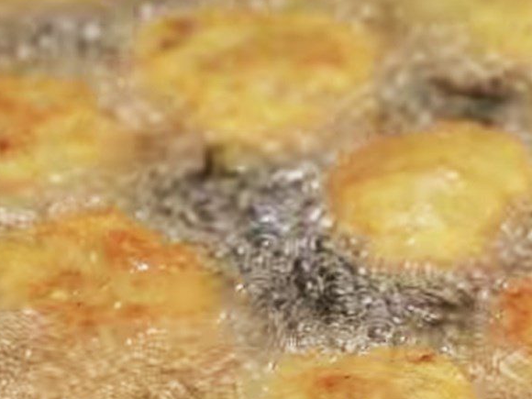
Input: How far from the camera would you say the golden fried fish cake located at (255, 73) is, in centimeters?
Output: Approximately 62.4 centimeters.
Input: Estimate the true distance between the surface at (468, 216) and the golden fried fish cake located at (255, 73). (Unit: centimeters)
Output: Roughly 7.1 centimeters in a straight line.
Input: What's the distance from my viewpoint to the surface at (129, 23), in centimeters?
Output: Maybe 65.2 centimeters.
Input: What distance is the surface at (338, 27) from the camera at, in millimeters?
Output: Close to 643 millimeters.
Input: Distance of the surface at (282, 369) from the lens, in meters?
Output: 0.549 meters, roughly.
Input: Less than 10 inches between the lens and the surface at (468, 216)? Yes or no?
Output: No
